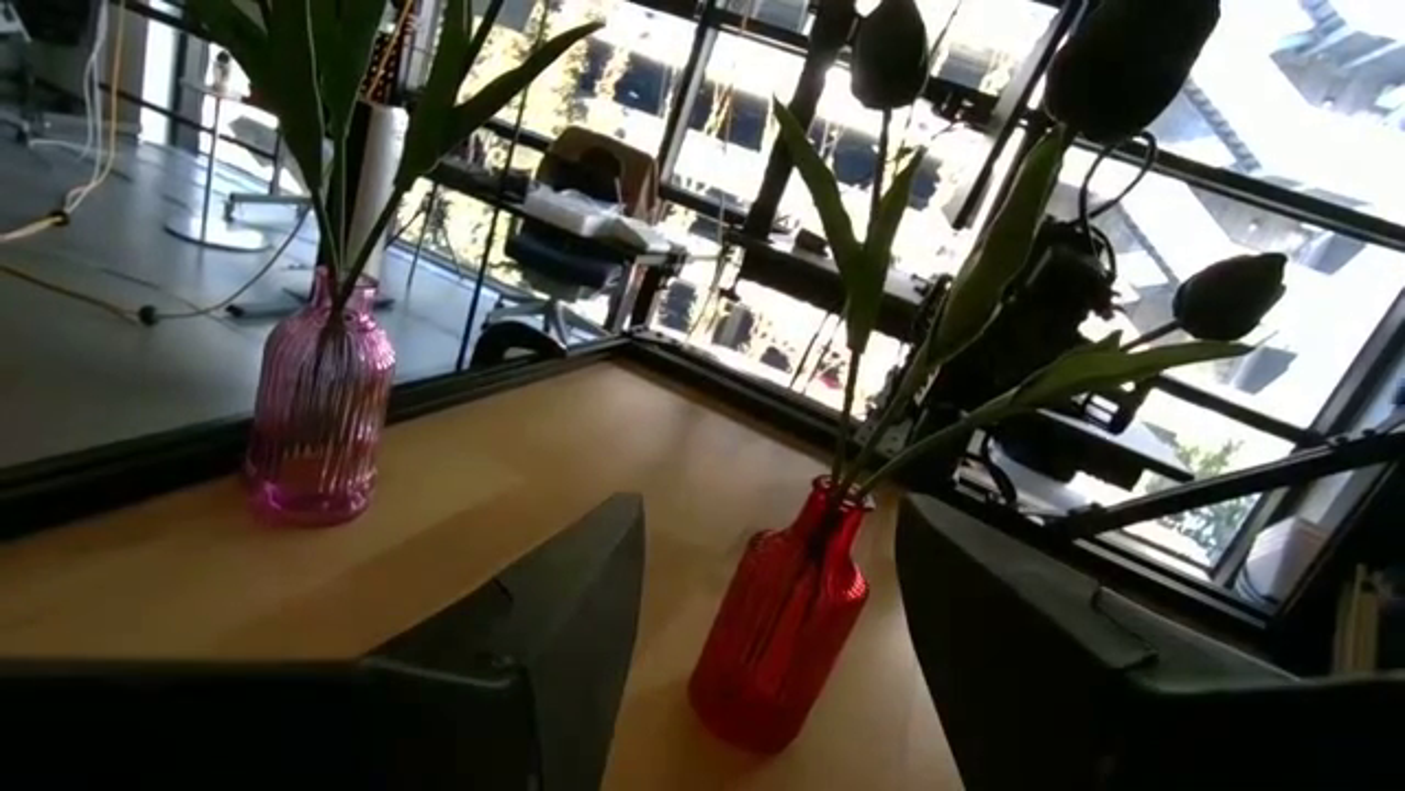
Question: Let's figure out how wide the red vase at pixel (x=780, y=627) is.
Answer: ~5.8 cm

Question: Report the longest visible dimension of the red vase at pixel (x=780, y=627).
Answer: ~12.9 cm

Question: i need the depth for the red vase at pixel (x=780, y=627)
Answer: ~32.0 cm

